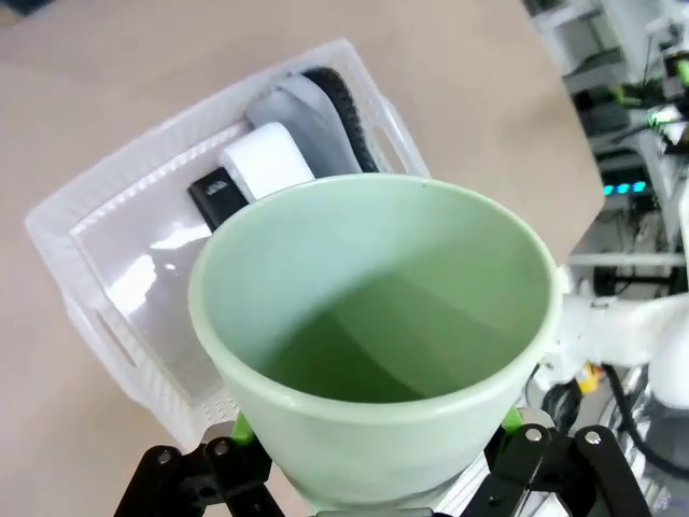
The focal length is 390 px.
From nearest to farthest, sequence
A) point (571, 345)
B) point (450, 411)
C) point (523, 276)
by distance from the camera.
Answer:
point (450, 411) < point (523, 276) < point (571, 345)

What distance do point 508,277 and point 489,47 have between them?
1.724 ft

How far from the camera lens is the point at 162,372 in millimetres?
306

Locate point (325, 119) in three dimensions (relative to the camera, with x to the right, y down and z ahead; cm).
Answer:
(-1.4, -10.6, 27.1)

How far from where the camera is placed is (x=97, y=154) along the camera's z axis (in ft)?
0.913

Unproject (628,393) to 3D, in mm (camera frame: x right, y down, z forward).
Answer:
(753, 343, 802)

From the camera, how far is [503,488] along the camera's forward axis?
8.2 cm

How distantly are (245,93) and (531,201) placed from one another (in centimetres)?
42.8

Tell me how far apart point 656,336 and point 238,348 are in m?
0.659

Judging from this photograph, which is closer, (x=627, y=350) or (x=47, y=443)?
(x=47, y=443)

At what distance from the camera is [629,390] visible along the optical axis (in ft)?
2.651

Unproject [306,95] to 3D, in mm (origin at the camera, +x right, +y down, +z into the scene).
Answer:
(-29, -126, 271)

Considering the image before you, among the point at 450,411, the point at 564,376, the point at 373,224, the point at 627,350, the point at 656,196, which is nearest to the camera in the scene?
the point at 450,411

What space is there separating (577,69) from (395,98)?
173.5 centimetres

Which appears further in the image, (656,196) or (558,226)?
(656,196)

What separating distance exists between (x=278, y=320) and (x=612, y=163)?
2263 millimetres

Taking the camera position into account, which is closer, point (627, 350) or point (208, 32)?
point (208, 32)

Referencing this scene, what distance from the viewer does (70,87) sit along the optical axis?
26.0 centimetres

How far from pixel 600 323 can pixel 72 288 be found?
2.354ft

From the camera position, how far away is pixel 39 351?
256 millimetres

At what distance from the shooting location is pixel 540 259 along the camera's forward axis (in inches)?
3.48

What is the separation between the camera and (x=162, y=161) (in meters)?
0.297

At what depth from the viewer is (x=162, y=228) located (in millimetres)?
307
